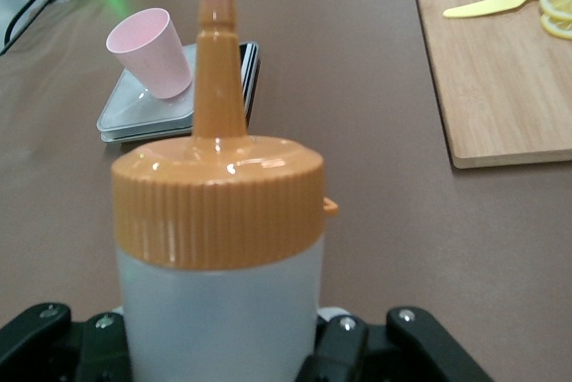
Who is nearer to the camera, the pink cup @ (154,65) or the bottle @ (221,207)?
bottle

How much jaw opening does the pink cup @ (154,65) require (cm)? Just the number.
6.3

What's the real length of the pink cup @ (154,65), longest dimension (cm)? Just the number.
10.2

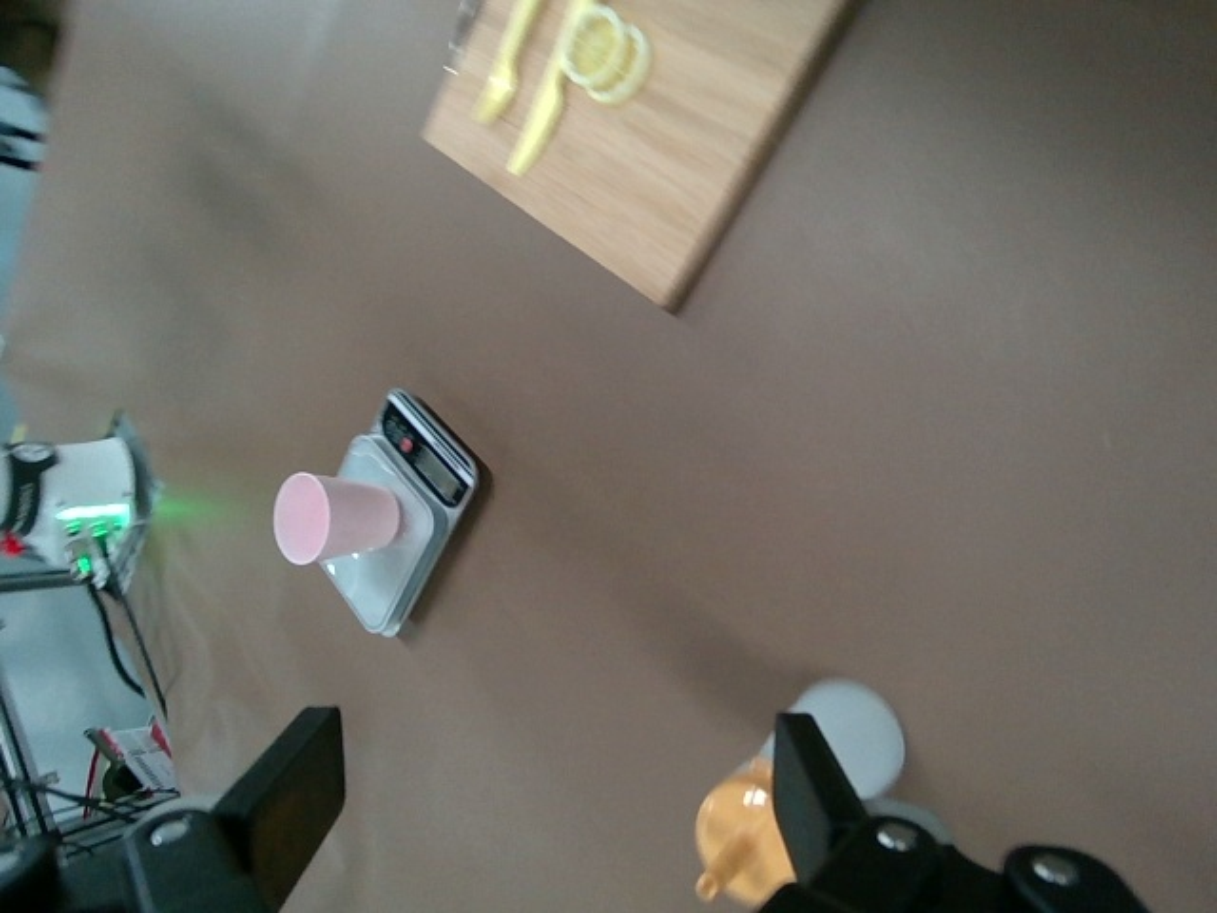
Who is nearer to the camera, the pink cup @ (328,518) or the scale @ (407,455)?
pink cup

